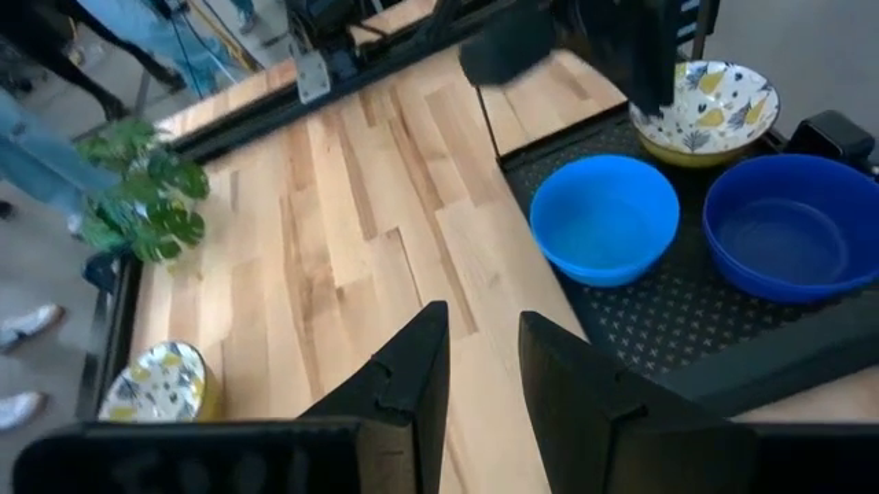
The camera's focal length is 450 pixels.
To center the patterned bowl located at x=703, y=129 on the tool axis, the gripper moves 24.5 cm to the right and 2.0 cm up.
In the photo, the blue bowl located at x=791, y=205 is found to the right of the gripper.
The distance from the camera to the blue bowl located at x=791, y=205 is 37.1 cm.
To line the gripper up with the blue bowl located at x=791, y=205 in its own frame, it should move 28.2 cm to the right and 3.5 cm down.
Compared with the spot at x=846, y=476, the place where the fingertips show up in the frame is higher.
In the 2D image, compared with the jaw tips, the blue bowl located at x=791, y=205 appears higher.
